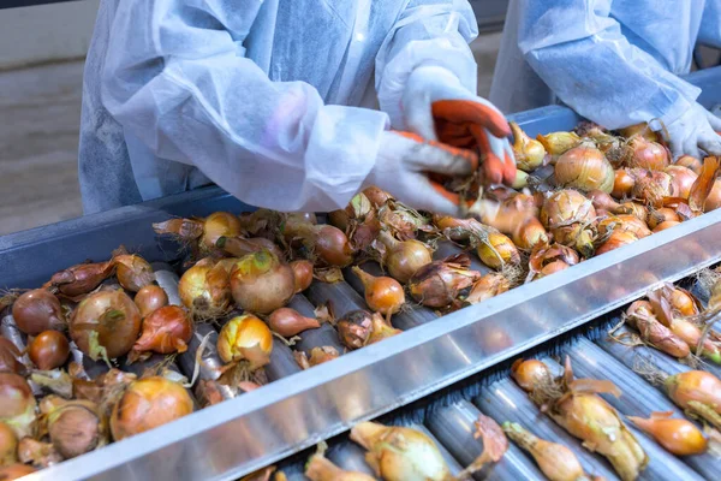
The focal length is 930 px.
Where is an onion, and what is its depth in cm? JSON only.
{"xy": [149, 407], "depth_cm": 87.8}
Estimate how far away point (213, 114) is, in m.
0.98
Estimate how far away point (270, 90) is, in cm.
99.0
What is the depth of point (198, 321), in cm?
105.8
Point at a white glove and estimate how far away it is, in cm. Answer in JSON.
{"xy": [458, 119], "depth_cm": 97.2}
